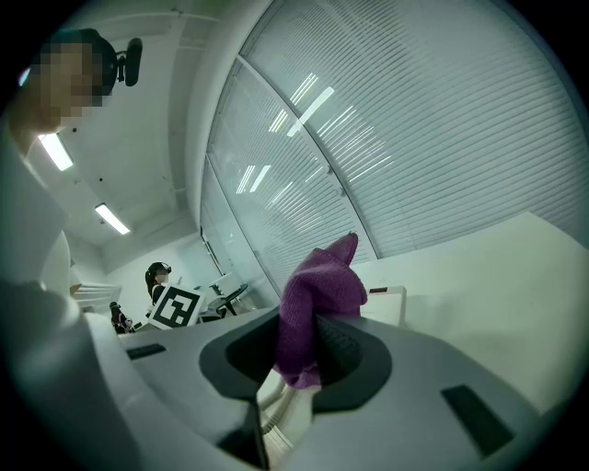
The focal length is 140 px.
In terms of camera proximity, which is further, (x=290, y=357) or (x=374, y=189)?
(x=374, y=189)

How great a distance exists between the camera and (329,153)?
532mm

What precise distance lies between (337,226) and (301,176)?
30.9cm

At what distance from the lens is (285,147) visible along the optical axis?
25.74 inches

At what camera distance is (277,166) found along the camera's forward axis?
0.744 metres

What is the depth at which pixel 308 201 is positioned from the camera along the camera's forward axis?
70.0cm

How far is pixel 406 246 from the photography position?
46.4 cm

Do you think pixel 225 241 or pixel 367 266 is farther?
pixel 225 241

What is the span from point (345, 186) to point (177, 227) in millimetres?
4855

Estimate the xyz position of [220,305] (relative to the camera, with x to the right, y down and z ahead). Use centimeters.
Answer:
(-98.1, 89.4, 158.4)

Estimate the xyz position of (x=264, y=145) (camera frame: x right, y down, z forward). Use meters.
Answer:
(-0.189, -0.559, 0.748)

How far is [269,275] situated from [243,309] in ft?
9.128

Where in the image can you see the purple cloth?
(319, 290)

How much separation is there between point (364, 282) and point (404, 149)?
47.5 cm

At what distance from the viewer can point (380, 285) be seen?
0.378 metres

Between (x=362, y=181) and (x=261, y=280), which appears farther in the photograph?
(x=261, y=280)

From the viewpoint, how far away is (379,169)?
431 millimetres

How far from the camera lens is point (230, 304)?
72.52 inches
